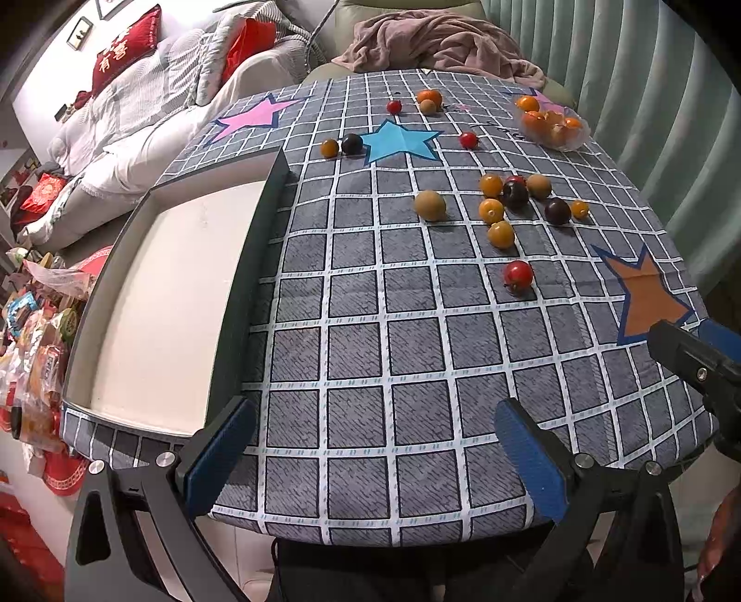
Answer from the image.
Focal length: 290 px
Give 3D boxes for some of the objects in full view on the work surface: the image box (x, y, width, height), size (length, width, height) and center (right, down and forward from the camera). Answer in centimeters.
- red cherry tomato: [504, 260, 30, 33], [2.1, 1.9, 1.6], [10.6, -1.7, 18.8] cm
- brown round fruit: [487, 220, 28, 30], [2.3, 1.7, 1.6], [10.3, -5.1, 20.8] cm

